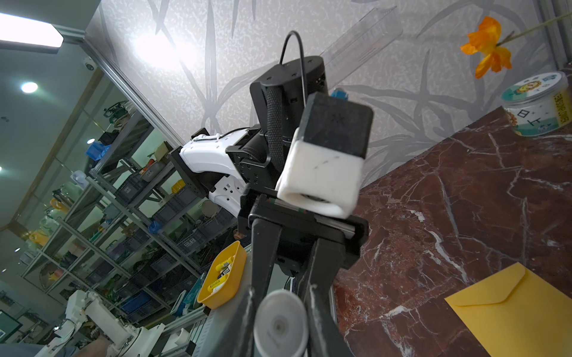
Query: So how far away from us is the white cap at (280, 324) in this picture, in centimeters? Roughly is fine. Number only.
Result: 8
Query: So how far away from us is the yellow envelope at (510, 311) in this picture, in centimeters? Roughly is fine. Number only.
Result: 26
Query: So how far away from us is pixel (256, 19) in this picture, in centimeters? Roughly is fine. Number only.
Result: 59
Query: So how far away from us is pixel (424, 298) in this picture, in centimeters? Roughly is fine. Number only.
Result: 33
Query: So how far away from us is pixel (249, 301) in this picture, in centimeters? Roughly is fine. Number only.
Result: 8
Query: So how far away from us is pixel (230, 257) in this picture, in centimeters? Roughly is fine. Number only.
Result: 87
